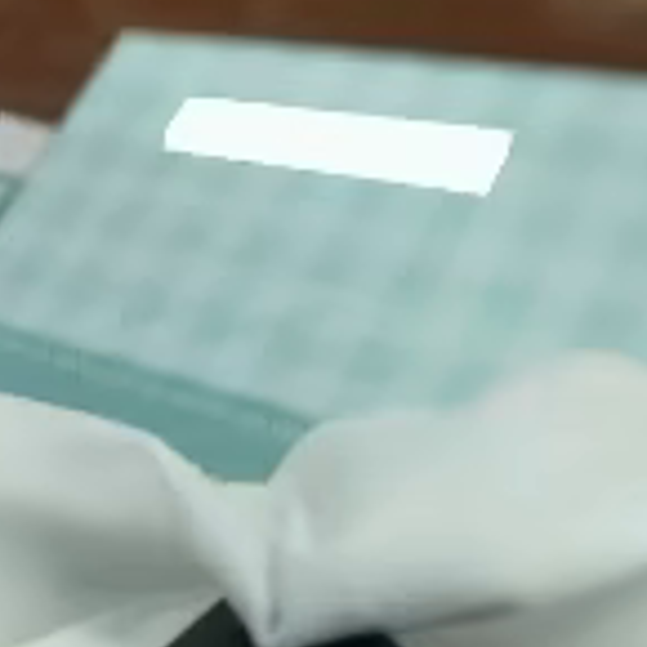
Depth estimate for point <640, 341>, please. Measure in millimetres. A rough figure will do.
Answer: 709 mm
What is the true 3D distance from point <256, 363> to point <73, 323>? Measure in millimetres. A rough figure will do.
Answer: 176 mm
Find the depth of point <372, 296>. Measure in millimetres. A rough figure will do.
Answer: 785 mm
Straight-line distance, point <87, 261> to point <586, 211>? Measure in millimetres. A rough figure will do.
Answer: 415 mm
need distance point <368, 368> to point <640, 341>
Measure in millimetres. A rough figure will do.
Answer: 189 mm
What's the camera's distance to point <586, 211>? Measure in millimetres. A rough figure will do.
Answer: 771 mm
